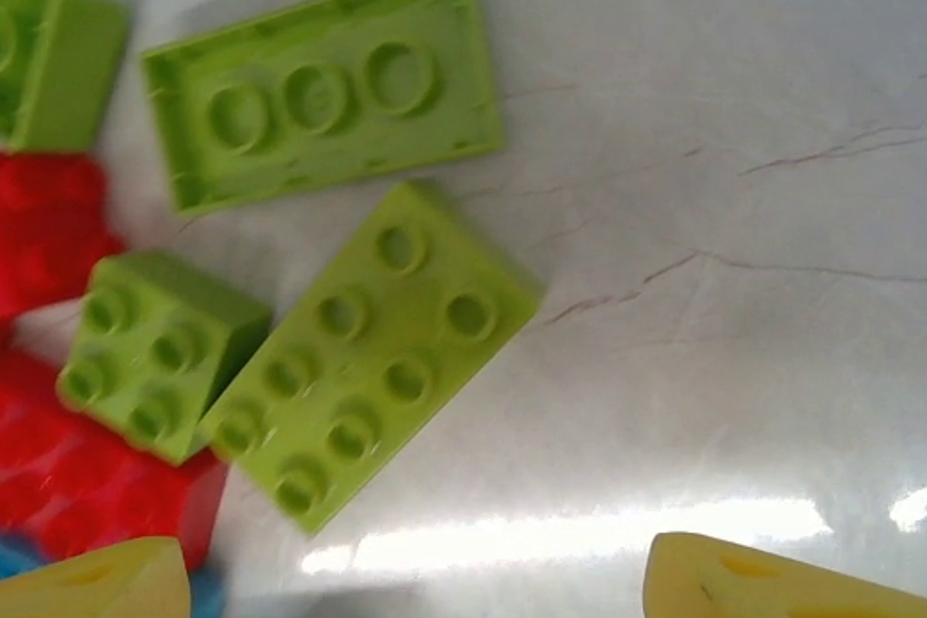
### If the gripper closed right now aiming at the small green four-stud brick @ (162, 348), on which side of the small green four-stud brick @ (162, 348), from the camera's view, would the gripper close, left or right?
right

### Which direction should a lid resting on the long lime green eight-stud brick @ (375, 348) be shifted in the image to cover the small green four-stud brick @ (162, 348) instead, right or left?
left

